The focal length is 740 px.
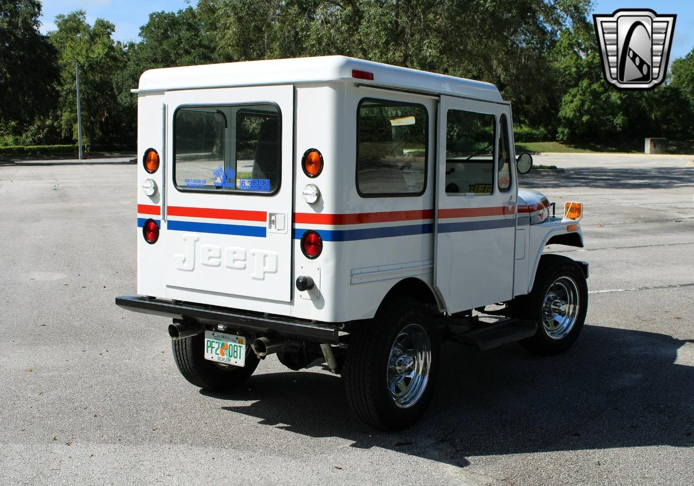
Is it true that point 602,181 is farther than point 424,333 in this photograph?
Yes

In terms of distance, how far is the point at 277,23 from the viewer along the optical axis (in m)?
27.6

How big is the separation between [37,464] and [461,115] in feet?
12.5

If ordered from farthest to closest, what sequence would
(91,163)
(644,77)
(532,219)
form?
(91,163) > (644,77) > (532,219)

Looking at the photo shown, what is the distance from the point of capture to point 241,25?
2769cm

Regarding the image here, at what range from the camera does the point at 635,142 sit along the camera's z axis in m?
66.0

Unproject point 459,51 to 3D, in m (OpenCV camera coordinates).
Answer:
(4.15, -7.08, 27.27)

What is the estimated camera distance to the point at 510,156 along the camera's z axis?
6203 mm

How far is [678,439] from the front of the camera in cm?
508

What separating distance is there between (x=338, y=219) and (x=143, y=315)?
4.60 metres

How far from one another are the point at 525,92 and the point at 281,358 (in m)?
27.3

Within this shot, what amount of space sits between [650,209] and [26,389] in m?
18.6

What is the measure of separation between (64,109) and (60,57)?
28.3ft

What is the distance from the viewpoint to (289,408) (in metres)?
5.62

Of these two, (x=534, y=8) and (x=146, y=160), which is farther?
(x=534, y=8)

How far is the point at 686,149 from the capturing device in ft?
206

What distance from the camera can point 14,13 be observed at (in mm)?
45438

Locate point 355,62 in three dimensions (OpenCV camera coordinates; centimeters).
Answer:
(5, -113, 463)

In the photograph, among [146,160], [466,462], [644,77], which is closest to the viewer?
[466,462]

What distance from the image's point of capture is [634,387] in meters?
6.15

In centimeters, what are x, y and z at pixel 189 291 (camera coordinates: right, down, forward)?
(-113, 35, 530)

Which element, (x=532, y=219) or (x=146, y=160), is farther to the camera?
(x=532, y=219)

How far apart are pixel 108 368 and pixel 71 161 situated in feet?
147
